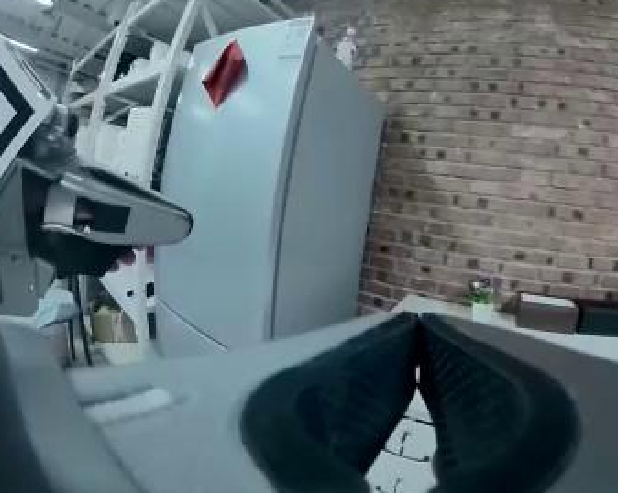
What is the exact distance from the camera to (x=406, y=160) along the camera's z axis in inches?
40.51

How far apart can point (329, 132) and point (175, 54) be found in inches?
23.92

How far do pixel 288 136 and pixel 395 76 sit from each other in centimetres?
74.4

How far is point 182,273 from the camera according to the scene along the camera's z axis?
2.854ft

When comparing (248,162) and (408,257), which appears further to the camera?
(408,257)

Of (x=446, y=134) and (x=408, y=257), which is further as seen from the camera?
(x=408, y=257)

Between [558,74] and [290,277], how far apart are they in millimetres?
1186

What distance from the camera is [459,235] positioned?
93.8 cm

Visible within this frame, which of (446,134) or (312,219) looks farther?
(446,134)

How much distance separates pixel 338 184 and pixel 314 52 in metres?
0.394

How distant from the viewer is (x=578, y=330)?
2.048ft

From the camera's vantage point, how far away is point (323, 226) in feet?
2.755

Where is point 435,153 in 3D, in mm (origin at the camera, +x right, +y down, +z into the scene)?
(477, -357, 951)

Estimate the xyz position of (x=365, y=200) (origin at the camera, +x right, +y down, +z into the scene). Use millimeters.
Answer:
(210, -171, 1040)

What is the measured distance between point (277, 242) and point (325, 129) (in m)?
0.323

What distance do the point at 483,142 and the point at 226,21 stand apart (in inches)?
53.58

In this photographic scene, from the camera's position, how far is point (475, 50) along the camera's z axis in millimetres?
784

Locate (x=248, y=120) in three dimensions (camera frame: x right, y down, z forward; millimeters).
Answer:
(-162, -296, 660)

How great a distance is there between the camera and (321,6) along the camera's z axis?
1.221 meters

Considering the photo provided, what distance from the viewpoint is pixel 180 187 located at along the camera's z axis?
0.845 meters

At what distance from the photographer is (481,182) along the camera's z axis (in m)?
0.859
